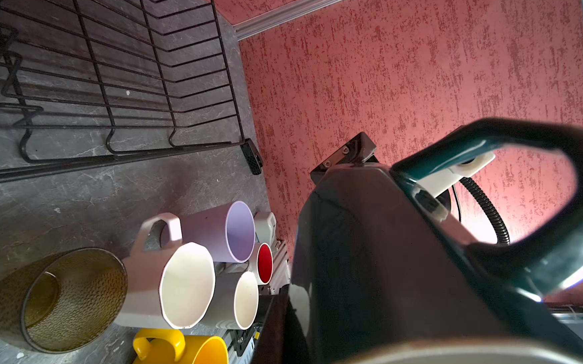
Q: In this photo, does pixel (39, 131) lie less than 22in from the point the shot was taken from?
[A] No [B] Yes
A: [B] Yes
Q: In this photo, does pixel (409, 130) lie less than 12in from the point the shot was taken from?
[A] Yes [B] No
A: [B] No
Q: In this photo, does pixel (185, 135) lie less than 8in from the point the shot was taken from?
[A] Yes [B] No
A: [B] No
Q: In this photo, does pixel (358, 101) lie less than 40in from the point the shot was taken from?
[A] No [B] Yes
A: [B] Yes
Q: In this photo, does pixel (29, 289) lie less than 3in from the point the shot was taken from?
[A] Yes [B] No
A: [B] No
